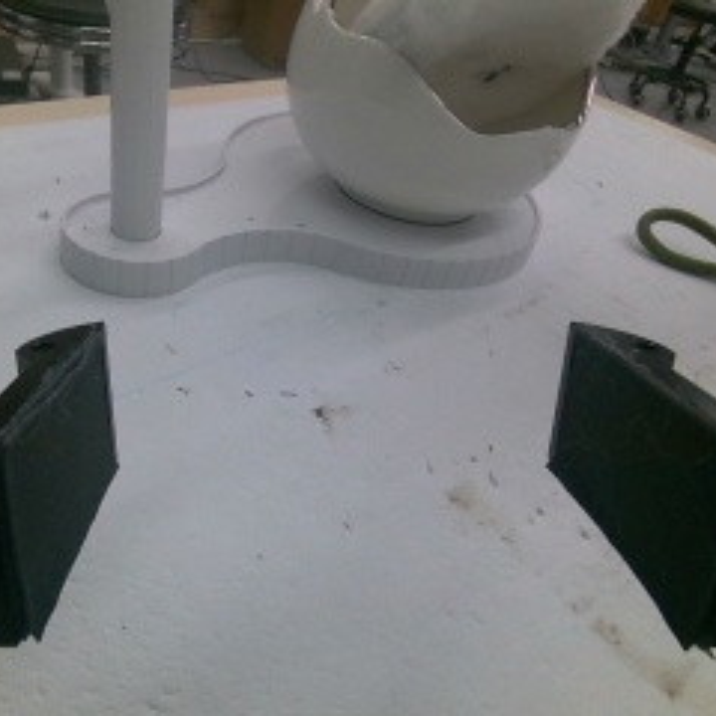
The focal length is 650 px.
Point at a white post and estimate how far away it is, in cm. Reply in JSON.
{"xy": [147, 153], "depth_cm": 23.6}
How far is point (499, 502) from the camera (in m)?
0.20
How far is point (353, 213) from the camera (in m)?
0.30
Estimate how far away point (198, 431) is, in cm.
20.3
